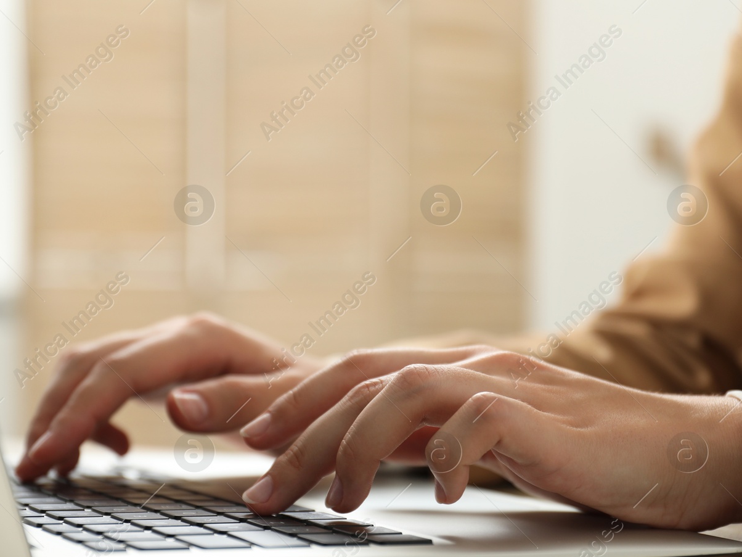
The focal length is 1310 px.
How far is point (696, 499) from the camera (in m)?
0.454
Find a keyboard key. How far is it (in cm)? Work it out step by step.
Location: (270, 540)
Edge pixels: (229, 534), (310, 544)
Span in pixels = sqrt((310 - 229)**2 + (544 - 534)**2) = 82 px
Actual span ~ 2.4 cm
Depth = focal length * actual span / span in pixels = 1310 * 2.4 / 82 = 38.3 cm
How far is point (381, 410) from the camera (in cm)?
44.3
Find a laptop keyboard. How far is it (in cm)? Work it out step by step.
Location: (182, 520)
Edge pixels: (16, 503), (431, 541)
Span in pixels = sqrt((431 - 16)**2 + (541 - 503)**2) = 417 px
Actual span ~ 13.6 cm
Depth = focal length * actual span / span in pixels = 1310 * 13.6 / 417 = 42.7 cm
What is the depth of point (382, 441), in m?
0.441
